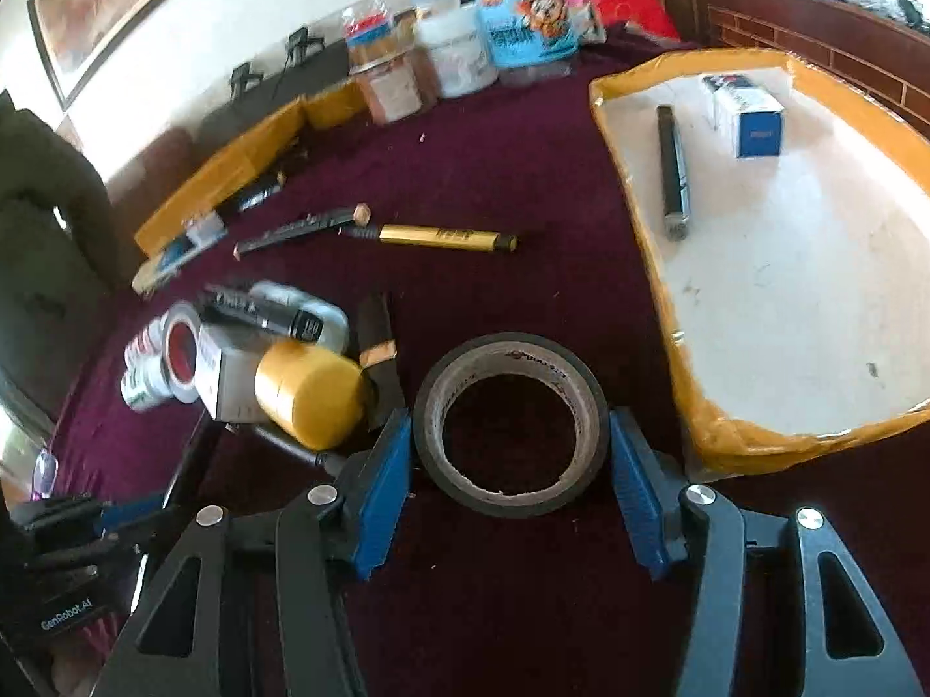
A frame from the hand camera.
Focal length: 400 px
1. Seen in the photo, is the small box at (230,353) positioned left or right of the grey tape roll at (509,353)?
Left
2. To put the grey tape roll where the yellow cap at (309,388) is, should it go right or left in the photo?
Left
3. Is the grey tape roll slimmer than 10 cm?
Yes
